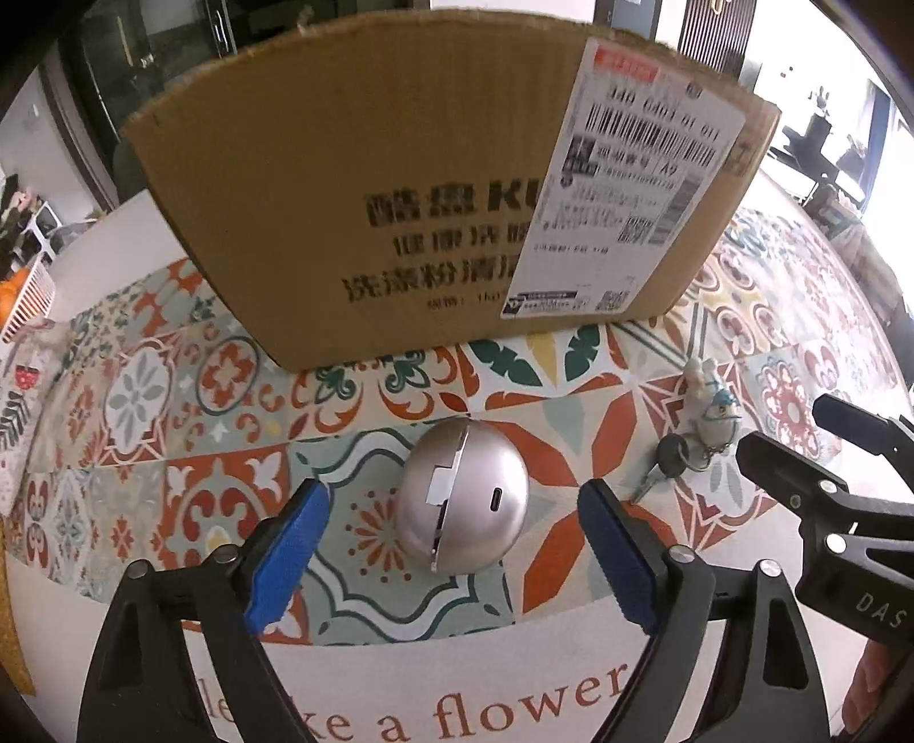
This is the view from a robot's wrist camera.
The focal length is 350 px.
**Question:** How wide do my fingers need to spread to hold the silver dome-shaped gadget at (463, 498)?
**Answer:** about 0.051 m

**Question:** Which object has the greater depth, the keychain at (709, 400) or the silver dome-shaped gadget at (463, 498)?
**Answer:** the keychain

**Question:** Tell me the distance between the camera and the cardboard box at (400, 172).
**Answer:** about 0.087 m

